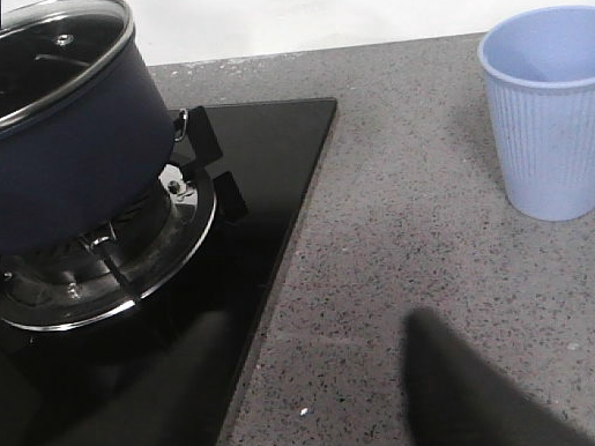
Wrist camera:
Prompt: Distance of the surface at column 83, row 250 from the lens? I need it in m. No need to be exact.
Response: Approximately 0.37 metres.

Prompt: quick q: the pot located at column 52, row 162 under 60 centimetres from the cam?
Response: Yes.

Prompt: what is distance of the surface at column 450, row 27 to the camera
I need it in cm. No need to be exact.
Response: The camera is 54 centimetres from the surface at column 450, row 27.

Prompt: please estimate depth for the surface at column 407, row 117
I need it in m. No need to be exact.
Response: Estimated at 0.47 metres.

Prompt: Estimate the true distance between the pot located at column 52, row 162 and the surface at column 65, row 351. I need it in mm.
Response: Just about 126 millimetres.

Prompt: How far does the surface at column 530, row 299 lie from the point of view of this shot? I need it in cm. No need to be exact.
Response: 32 centimetres.

